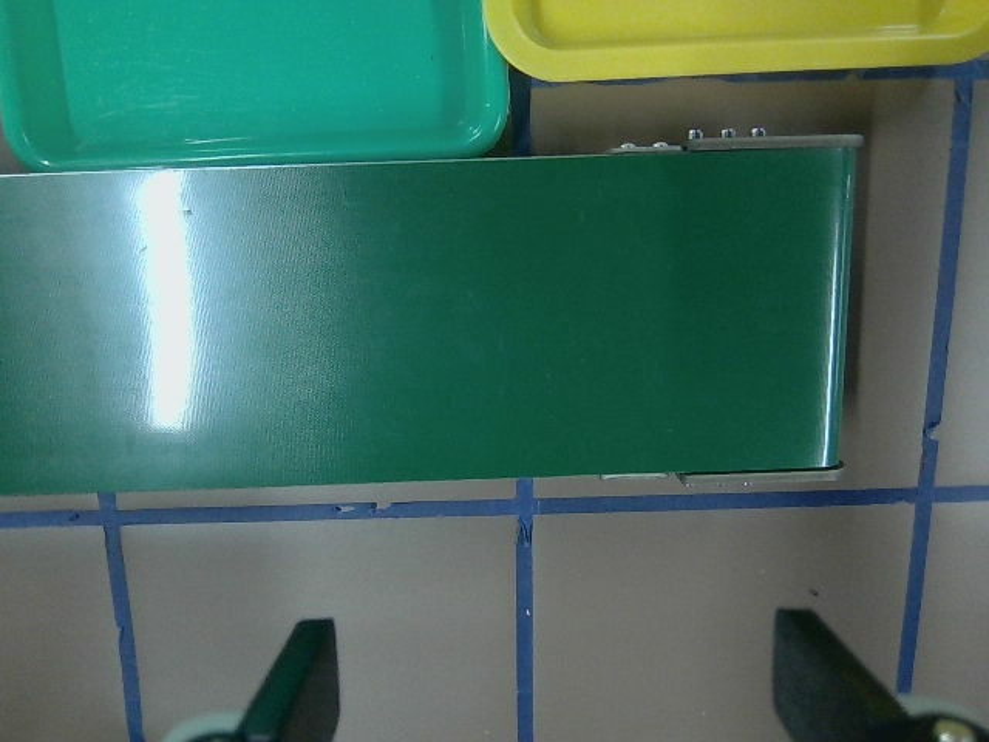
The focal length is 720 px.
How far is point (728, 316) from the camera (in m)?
0.332
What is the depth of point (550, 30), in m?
0.369
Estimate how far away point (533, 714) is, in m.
0.453
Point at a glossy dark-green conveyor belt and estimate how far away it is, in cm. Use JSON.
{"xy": [620, 313], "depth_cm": 33.2}
